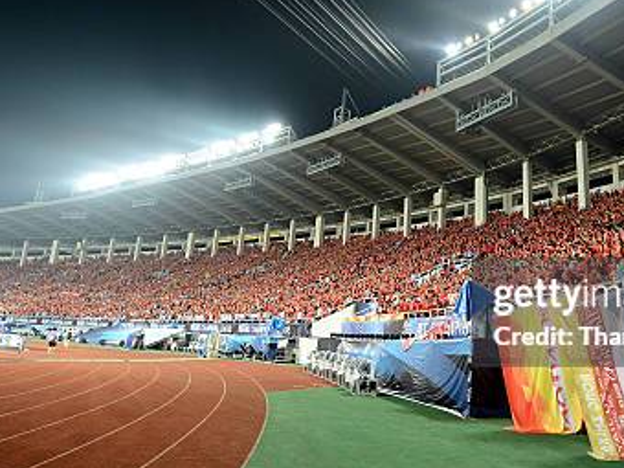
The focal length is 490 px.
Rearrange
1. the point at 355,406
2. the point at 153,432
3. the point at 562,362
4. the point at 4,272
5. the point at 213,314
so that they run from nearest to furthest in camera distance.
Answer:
the point at 562,362 → the point at 153,432 → the point at 355,406 → the point at 213,314 → the point at 4,272

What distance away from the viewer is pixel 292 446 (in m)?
6.95

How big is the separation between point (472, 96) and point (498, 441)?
61.1 feet

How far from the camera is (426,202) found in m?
34.4

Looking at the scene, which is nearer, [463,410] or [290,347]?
[463,410]

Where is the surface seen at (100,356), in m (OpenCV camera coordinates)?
(-10.54, 6.18, 26.73)

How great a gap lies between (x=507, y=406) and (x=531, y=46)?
14.8 meters

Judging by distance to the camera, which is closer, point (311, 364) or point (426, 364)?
point (426, 364)

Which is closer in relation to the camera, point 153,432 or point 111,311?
point 153,432

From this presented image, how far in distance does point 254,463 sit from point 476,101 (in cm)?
2040

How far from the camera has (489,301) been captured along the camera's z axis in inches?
359

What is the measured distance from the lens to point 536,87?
20.5 m

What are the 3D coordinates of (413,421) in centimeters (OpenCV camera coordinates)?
(191, 343, 902)

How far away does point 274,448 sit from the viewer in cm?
687

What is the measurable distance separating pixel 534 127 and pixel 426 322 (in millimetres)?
14418

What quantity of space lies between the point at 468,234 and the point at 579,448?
21548 millimetres

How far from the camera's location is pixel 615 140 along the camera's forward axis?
2276 centimetres

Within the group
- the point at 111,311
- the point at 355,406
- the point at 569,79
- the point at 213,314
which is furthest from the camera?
the point at 111,311

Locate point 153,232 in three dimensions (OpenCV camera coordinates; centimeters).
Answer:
(-1622, -30, 5377)

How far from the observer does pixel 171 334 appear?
3716cm

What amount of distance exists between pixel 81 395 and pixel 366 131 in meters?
19.7

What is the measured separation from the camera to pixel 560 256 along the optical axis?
14.9 m

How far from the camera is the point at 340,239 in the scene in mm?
38960
